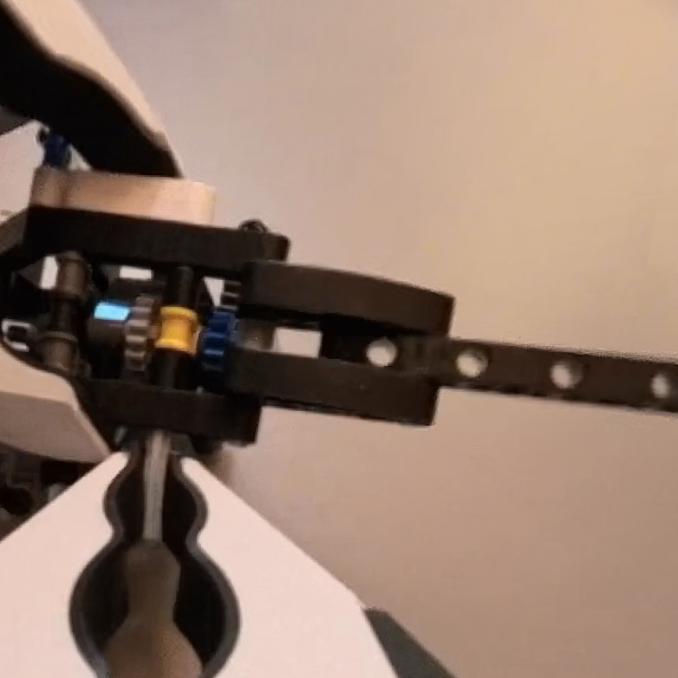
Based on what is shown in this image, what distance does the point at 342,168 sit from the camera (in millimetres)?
292

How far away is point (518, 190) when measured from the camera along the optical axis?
1.031 feet

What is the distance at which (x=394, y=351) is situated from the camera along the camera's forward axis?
0.142 metres

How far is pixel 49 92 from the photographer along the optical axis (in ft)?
0.446

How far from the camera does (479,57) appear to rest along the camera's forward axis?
0.366 meters

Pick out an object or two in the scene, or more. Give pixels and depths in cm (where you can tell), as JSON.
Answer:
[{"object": "long black holed beam", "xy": [629, 390], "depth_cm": 14.1}, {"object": "thin grey axle", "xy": [159, 493]}]
